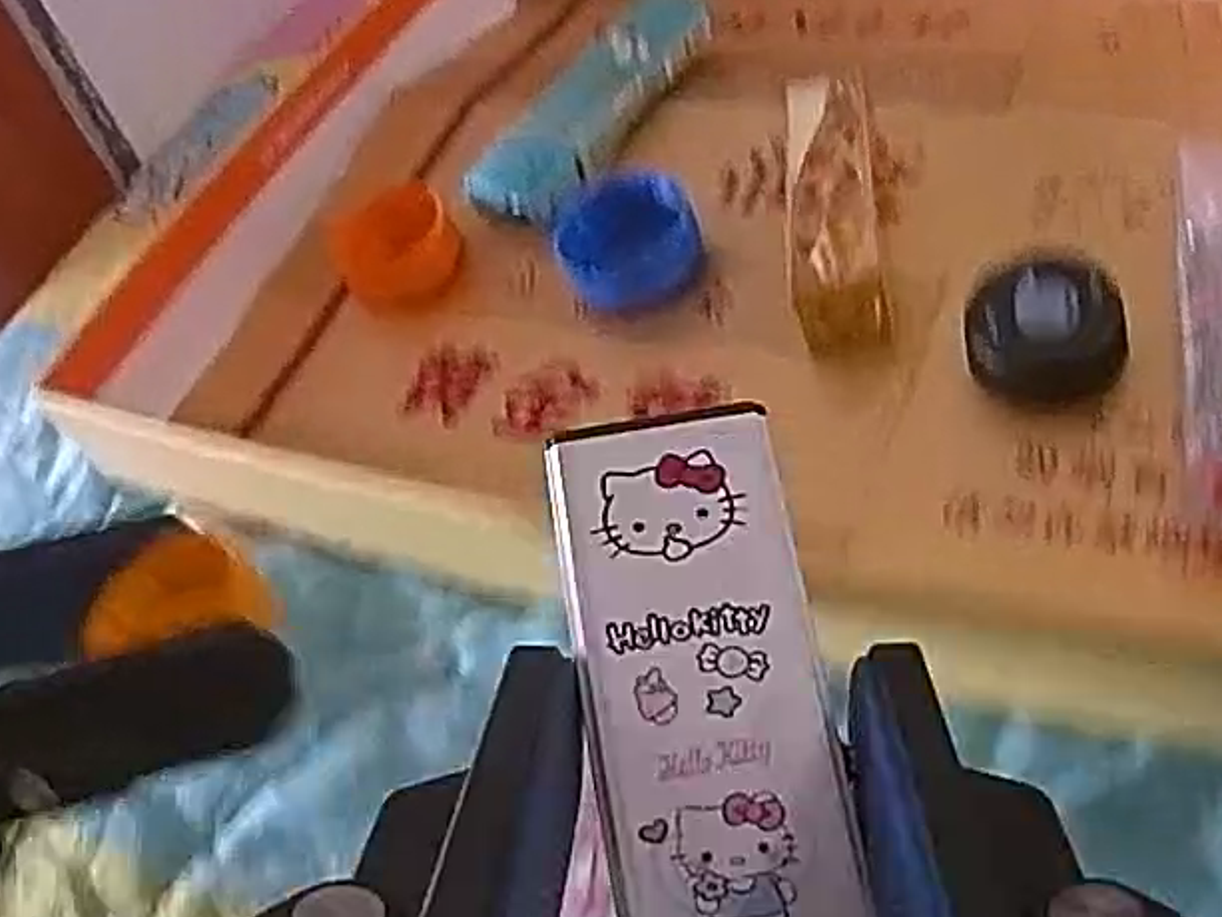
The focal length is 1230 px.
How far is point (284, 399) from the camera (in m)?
0.27
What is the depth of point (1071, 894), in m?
0.08
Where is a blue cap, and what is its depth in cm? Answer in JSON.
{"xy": [630, 240], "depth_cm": 26.5}
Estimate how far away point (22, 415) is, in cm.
30.5
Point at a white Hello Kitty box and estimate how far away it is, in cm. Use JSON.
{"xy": [716, 788], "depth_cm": 10.9}
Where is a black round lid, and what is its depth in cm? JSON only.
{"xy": [1049, 329], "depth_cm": 20.8}
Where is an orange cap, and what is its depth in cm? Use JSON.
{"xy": [397, 244], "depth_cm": 29.2}
